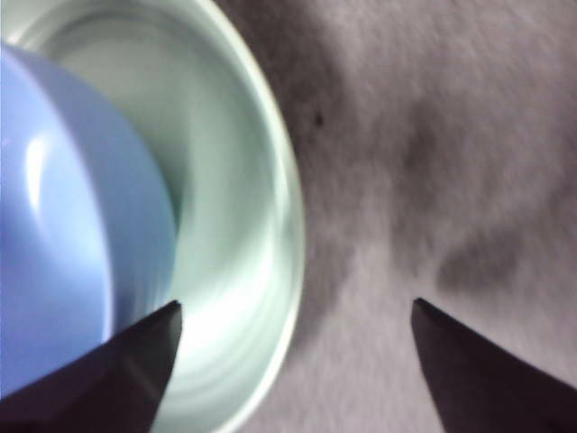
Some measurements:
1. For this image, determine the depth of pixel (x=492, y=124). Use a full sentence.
Pixel (x=492, y=124) sits 12.0 cm from the camera.
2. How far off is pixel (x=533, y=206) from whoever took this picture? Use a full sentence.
Pixel (x=533, y=206) has a depth from the camera of 11.9 cm.
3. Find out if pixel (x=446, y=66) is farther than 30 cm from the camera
No.
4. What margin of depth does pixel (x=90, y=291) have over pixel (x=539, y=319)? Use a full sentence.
The depth of pixel (x=90, y=291) minus the depth of pixel (x=539, y=319) comes out to 4.5 cm.
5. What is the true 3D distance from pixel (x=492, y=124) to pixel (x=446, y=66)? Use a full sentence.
Going straight from pixel (x=492, y=124) to pixel (x=446, y=66) covers 2.2 cm.
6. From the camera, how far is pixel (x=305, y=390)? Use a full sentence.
Pixel (x=305, y=390) sits 16.1 cm from the camera.
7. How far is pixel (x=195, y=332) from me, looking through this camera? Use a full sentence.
The distance between the lens and pixel (x=195, y=332) is 17.2 cm.
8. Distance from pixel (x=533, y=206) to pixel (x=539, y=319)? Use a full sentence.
The estimated distance from pixel (x=533, y=206) to pixel (x=539, y=319) is 3.5 cm.
